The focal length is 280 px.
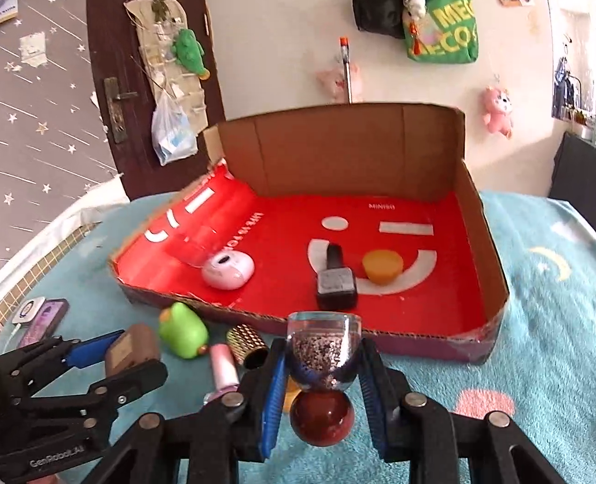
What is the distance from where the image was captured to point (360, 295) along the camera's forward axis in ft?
0.791

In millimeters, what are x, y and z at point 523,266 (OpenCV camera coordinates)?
(243, 19, 234)

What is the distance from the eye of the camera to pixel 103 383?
4.48 inches

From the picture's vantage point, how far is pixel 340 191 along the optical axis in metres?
0.411

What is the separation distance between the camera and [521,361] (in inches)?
5.88

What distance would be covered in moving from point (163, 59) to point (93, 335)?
115.0cm

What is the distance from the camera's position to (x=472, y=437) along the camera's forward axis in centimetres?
5.2

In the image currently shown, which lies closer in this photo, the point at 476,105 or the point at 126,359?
the point at 126,359

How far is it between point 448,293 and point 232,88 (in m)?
1.551

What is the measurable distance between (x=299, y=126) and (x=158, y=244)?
9.62 inches

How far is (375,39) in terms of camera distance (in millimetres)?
1033

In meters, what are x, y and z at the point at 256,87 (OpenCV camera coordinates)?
(-0.232, -0.830, 1.340)

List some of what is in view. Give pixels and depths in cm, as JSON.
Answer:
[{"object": "glittery bottle", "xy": [324, 342], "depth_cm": 10.2}, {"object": "round dark red cap", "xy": [322, 421], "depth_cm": 8.4}]

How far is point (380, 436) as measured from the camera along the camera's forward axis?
0.062 metres

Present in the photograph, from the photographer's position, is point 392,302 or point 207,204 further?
point 207,204

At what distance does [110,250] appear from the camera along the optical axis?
1.416 ft

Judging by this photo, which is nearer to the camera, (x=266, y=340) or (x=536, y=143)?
(x=266, y=340)

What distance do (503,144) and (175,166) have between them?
1574 millimetres
